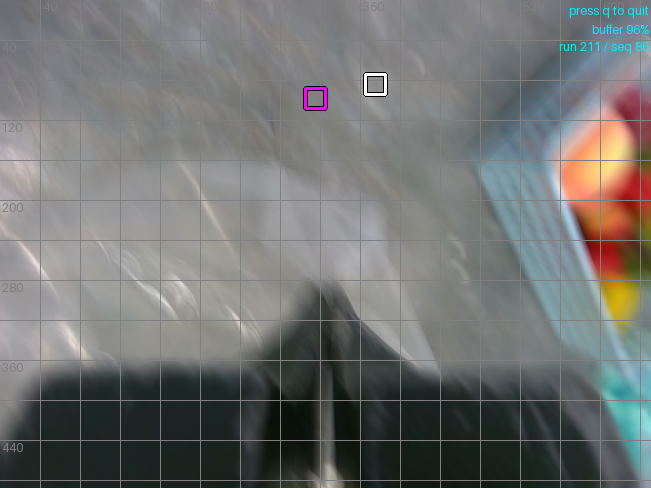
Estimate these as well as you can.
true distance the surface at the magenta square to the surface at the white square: 49 millimetres
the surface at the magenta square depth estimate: 268 millimetres
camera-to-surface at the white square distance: 286 millimetres
